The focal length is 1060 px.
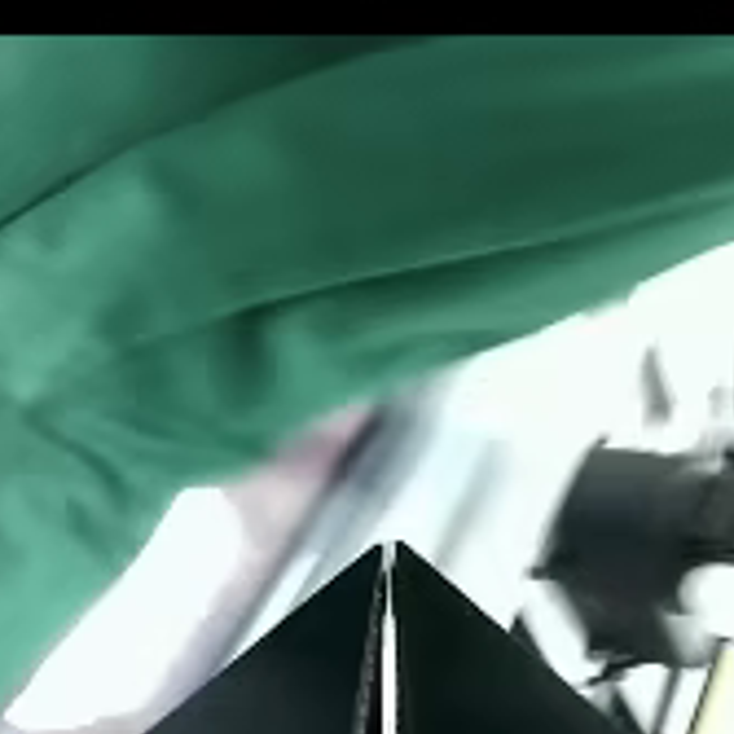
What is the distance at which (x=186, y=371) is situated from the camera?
0.403 m

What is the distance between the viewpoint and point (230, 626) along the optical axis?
465 millimetres

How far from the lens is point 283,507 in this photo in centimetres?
48.4

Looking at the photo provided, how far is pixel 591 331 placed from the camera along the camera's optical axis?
672mm

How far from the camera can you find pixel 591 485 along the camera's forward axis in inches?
24.27

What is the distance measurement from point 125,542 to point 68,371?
75mm

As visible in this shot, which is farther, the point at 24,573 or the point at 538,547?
the point at 538,547

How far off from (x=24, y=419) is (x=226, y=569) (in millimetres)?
135

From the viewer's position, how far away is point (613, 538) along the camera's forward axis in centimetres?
59.8

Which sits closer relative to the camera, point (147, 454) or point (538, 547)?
point (147, 454)

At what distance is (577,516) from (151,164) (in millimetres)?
352

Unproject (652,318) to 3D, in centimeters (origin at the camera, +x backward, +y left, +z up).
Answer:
(-72.6, -19.6, 3.3)

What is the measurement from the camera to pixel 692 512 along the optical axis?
1.905 ft

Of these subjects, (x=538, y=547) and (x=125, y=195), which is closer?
(x=125, y=195)

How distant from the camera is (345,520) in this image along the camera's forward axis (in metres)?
0.518

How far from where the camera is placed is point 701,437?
0.794 meters

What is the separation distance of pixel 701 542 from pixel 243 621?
0.260m

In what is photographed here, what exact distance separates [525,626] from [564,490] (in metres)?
0.085

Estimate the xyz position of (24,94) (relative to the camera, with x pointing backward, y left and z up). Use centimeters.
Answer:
(-33.1, 10.5, 8.4)

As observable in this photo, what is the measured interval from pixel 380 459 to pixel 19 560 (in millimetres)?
213

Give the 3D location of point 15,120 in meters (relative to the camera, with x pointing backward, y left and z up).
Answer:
(-0.331, 0.108, 0.076)
